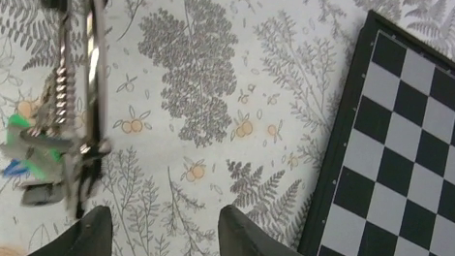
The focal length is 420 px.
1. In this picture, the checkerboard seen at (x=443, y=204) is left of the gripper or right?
right
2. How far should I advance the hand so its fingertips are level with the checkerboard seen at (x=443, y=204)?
13.3 cm
